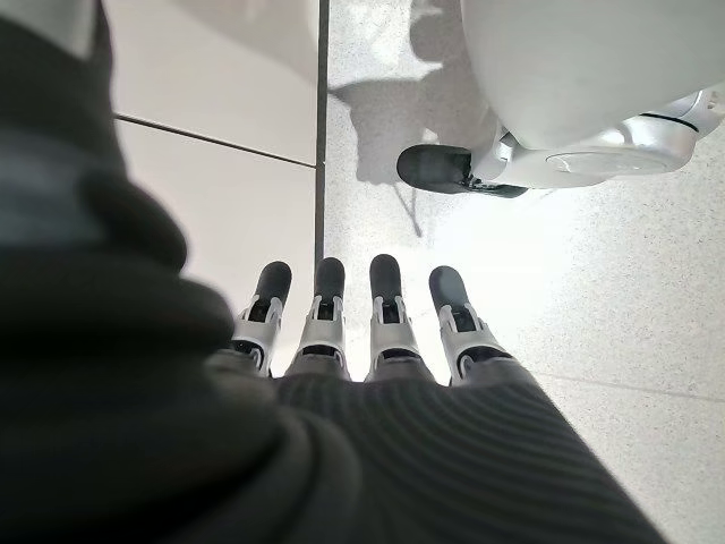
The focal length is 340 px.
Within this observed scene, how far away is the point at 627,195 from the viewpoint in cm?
42.6

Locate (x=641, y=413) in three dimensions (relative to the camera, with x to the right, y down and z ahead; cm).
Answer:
(42.5, 19.4, 45.7)

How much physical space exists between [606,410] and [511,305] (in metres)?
0.195

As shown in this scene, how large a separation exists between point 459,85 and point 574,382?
449 millimetres

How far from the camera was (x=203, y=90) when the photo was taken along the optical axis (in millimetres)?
256

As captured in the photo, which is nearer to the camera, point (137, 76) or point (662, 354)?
point (137, 76)

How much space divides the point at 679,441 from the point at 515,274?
316mm

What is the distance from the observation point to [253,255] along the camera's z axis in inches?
13.42

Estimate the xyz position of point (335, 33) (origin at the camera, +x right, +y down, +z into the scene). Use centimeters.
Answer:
(0.3, -35.2, 49.5)

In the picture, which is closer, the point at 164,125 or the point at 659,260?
the point at 164,125

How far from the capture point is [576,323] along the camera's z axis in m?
0.467

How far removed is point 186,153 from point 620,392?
605mm

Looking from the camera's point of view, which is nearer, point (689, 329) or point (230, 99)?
point (230, 99)

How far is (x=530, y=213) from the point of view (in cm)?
46.3

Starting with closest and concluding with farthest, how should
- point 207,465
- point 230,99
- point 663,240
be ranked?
point 207,465, point 230,99, point 663,240

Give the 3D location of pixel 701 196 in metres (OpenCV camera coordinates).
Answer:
(0.451, -0.093, 0.402)

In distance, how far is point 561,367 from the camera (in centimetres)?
48.1

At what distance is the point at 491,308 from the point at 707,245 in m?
0.264

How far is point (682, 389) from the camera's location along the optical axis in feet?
1.440

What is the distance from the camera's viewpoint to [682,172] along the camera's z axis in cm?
40.3

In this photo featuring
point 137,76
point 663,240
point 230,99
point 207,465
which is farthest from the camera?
point 663,240

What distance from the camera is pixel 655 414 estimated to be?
45.3cm

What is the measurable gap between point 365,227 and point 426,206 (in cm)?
9.7
